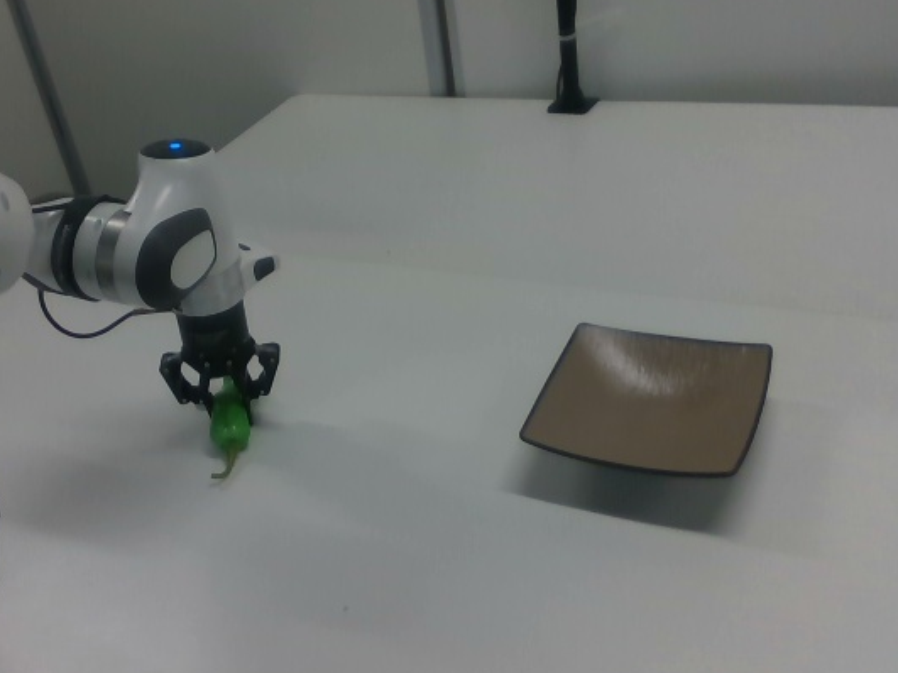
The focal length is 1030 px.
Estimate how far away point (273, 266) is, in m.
1.131
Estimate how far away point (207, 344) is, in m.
1.105
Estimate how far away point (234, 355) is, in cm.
114.8
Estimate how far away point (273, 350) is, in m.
1.158
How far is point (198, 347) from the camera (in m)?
1.110
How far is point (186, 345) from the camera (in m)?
1.119
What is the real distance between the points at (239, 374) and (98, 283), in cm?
24.0
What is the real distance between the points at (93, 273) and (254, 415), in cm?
31.4
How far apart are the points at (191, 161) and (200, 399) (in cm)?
31.2
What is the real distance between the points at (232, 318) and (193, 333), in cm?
4.5
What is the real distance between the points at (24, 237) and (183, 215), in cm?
22.9
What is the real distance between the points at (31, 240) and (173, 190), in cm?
22.2
